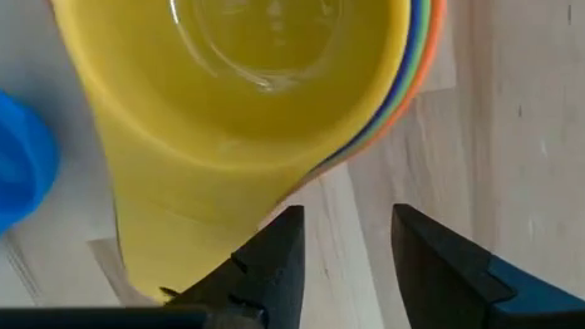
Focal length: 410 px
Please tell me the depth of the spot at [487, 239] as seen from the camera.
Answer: 6.4 inches
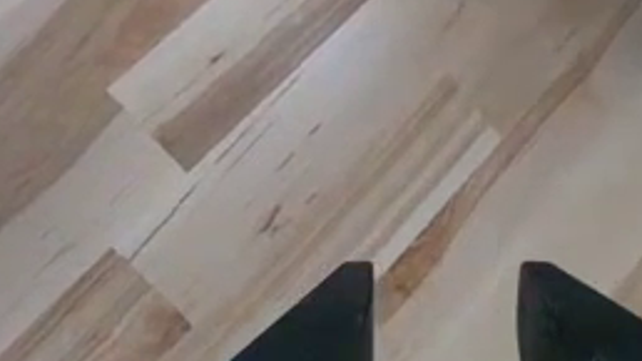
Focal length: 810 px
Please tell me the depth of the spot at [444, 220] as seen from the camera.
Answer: 14.0 inches
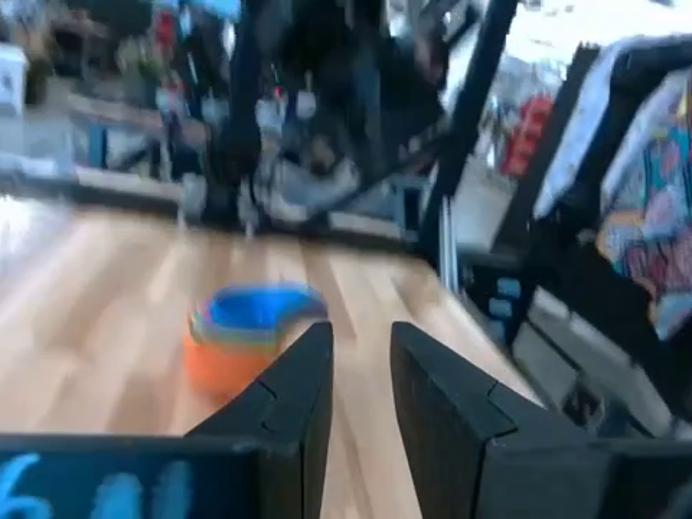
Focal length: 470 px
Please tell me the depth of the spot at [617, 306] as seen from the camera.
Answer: 111.3 inches
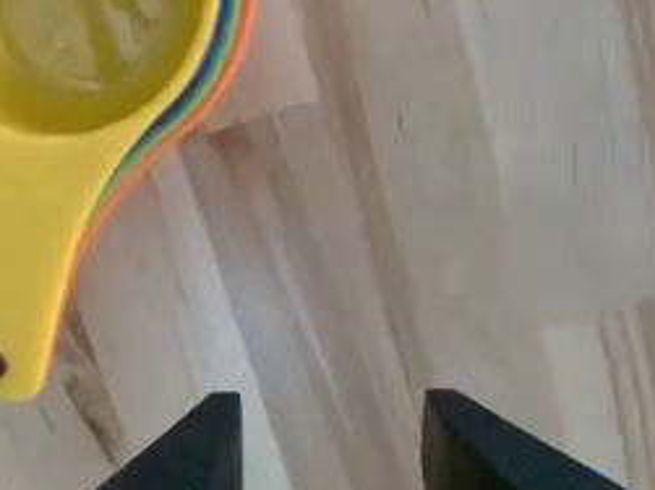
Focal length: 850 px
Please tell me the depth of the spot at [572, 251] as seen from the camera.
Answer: 10.3 inches
